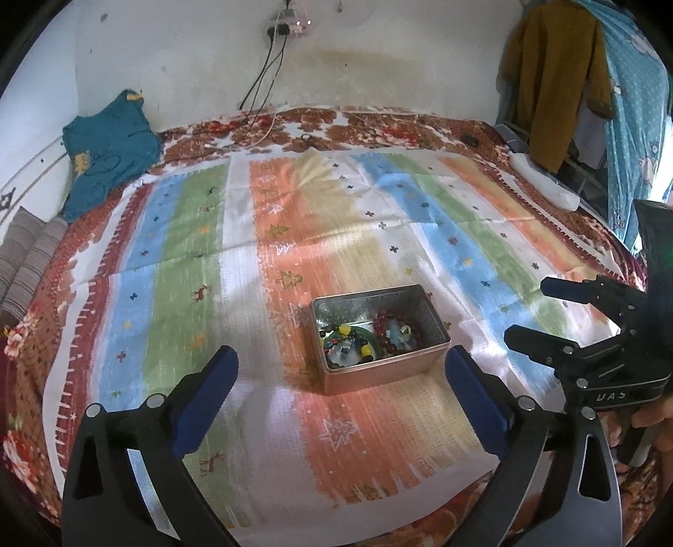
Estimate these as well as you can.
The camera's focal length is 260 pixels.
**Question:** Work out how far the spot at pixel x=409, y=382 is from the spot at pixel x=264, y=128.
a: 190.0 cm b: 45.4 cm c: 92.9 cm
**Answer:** c: 92.9 cm

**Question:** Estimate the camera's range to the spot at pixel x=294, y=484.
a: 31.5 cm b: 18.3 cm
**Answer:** b: 18.3 cm

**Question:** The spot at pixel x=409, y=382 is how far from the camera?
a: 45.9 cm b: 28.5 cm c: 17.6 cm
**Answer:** b: 28.5 cm

